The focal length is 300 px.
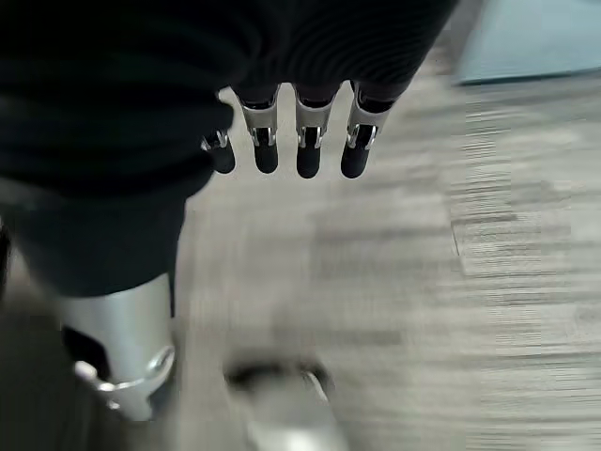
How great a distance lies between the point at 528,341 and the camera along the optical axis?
1.767 ft

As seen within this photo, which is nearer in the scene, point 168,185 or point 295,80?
point 168,185

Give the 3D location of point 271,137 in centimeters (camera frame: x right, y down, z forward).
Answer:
(-0.8, -5.8, 16.8)

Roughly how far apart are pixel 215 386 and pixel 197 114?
606 mm

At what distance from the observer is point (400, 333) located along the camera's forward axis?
56.2 centimetres

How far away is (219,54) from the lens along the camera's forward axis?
54 mm

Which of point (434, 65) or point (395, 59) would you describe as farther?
point (434, 65)

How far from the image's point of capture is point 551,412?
50.2cm

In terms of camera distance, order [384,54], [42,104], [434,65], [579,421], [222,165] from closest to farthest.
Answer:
1. [42,104]
2. [384,54]
3. [222,165]
4. [579,421]
5. [434,65]

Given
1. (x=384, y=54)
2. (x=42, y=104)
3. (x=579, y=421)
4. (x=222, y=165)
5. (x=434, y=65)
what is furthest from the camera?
(x=434, y=65)

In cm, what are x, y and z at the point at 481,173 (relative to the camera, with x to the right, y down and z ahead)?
(42.7, -14.5, 65.1)

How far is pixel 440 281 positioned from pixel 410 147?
0.315 meters

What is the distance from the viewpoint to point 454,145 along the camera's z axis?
2.231ft

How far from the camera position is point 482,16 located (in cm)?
56.3

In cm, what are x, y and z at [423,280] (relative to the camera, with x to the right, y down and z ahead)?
(27.2, 8.1, 59.0)

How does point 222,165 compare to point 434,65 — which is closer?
point 222,165

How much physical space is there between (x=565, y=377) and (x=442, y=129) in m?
0.547

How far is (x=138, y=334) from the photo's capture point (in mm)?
68

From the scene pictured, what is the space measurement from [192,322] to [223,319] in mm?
63

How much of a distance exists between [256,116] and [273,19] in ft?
0.285

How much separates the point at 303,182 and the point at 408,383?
1.500ft

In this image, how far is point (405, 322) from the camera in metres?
0.567

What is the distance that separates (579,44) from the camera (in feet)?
1.969
